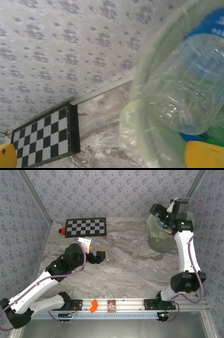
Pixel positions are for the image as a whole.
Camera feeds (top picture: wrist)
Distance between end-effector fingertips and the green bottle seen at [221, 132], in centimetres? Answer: around 14.1 cm
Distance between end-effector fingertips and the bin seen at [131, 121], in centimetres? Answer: around 8.9 cm
